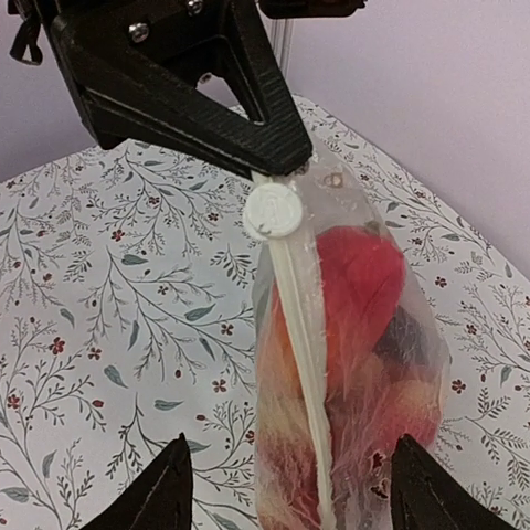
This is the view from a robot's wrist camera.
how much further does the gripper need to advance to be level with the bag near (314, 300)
2.5 cm
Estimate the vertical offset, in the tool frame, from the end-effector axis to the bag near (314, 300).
3.5 cm up
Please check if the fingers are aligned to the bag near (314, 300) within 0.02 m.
no
